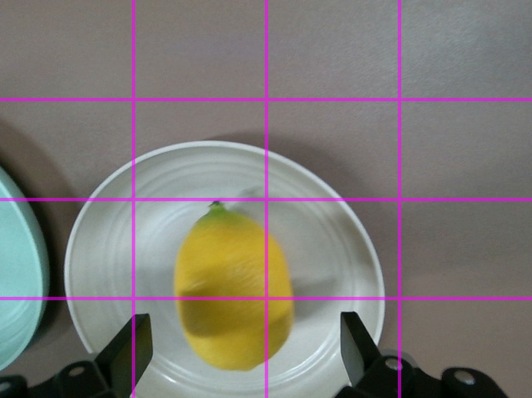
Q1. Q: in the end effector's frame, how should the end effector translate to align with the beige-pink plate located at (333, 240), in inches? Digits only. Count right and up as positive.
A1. [+2.0, +1.2]

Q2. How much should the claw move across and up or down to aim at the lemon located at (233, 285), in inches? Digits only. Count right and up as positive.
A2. [-0.2, +0.8]

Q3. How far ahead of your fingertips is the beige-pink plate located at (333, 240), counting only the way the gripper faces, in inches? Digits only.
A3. 1.6

